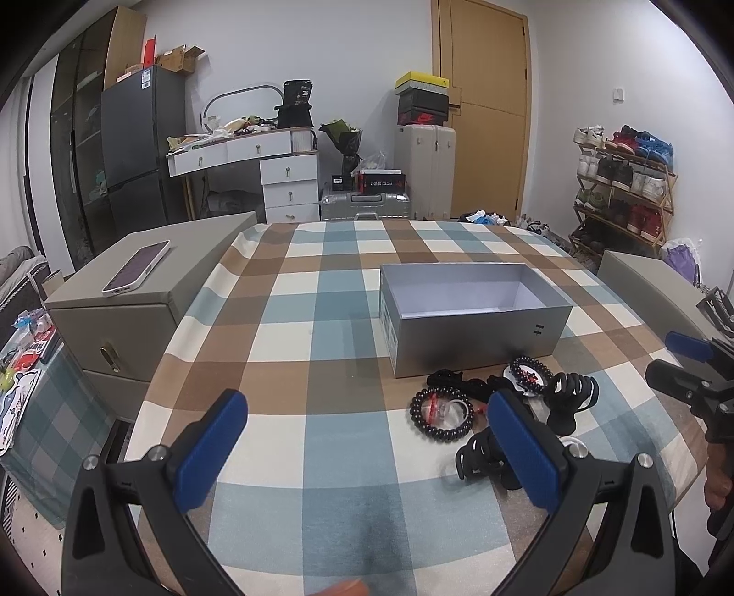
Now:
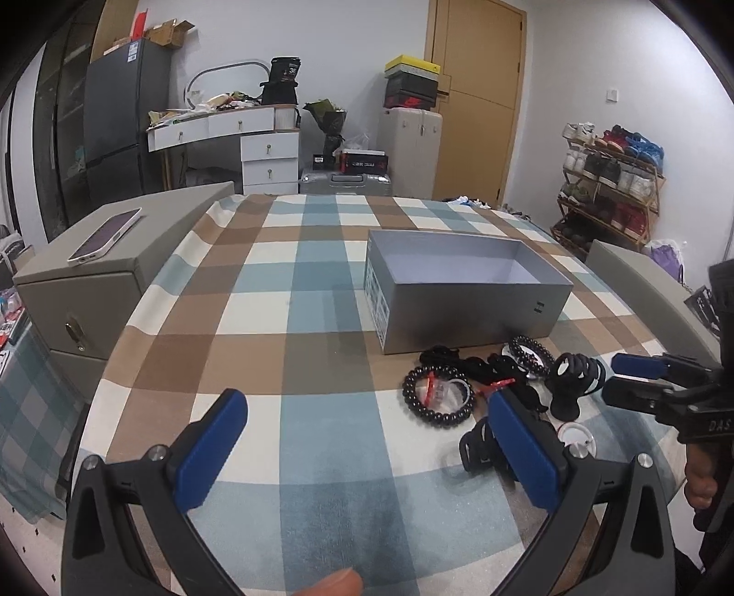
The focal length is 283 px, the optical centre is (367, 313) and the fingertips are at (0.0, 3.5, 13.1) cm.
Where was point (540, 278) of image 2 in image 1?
[543, 299]
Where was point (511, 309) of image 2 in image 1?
[511, 333]
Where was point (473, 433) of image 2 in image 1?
[466, 447]
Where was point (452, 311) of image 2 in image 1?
[455, 339]
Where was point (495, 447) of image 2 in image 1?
[484, 459]
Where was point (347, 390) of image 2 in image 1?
[361, 410]
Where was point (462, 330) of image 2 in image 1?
[466, 354]
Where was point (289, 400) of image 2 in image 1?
[311, 418]
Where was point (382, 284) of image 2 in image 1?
[392, 317]
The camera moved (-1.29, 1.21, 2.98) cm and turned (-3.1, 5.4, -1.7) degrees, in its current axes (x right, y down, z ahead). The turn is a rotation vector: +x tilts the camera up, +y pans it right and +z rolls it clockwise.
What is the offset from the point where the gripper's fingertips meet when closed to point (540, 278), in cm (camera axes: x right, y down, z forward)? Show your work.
Same point in image 1: (543, 299)
Lens distortion: significant, but it mostly cancels in the depth
Without the rotation = (543, 299) rotated by (3.1, -5.4, 1.7) degrees = (509, 289)
Disparity in x = 509 - 540 = -31 px
Pixels from centre = 509 - 367 = 142 px
Depth = (focal length * move right - pixels from centre * move ahead) / disparity = (283 * (-1.29) - 142 * 2.98) / (-31) = (-365.07 - 423.16) / (-31) = -788.23 / (-31) = 25.4 cm
Right of the camera: about 18.0 cm
Down from the camera: about -3.7 cm
From the fingertips = (right, down, depth) - fingertips = (18.0, -3.7, 25.4) - (0.0, 3.5, 13.1) = (18.0, -7.2, 12.3) cm
Between the fingers? no
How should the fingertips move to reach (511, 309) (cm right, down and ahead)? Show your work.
Same point in image 1: (511, 333)
Lens distortion: small
Without the rotation = (511, 333) rotated by (3.1, -5.4, 1.7) degrees = (478, 321)
Disparity in x = 478 - 511 = -33 px
Pixels from centre = 478 - 367 = 111 px
Depth = (focal length * move right - pixels from centre * move ahead) / disparity = (283 * (-1.29) - 111 * 2.98) / (-33) = (-365.07 - 330.78) / (-33) = -695.85 / (-33) = 21.1 cm
Right of the camera: about 11.8 cm
Down from the camera: about -0.3 cm
From the fingertips = (right, down, depth) - fingertips = (11.8, -0.3, 21.1) - (0.0, 3.5, 13.1) = (11.8, -3.8, 8.0) cm
Between the fingers? no
